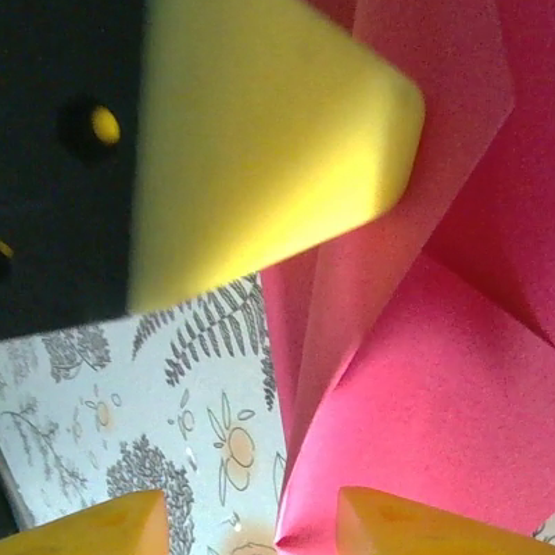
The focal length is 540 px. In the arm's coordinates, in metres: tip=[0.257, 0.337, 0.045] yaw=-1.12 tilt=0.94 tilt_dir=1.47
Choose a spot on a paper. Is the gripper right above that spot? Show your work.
Paper: at (458, 414)
Spot straight below the gripper: (355, 479)
Gap right in the image ≈ 0.022 m
Gap up in the image ≈ 0.016 m
Image right, in the arm's axes = (cos(yaw), sin(yaw)) = (cos(-1.12), sin(-1.12)) = (0.436, -0.900)
Image up, in the arm's axes = (-sin(yaw), cos(yaw)) = (0.900, 0.436)
Move = gap right × image right + gap up × image up = 0.022 × (0.436, -0.900) + 0.016 × (0.900, 0.436) = (0.024, -0.013) m
New position = tip + move = (0.257, 0.337) + (0.024, -0.013) = (0.281, 0.324) m
Length of the move = √(0.024² + (-0.013)²) = 0.027 m
Lined up (within 0.02 m)? 0.027 ≥ 0.02, so no
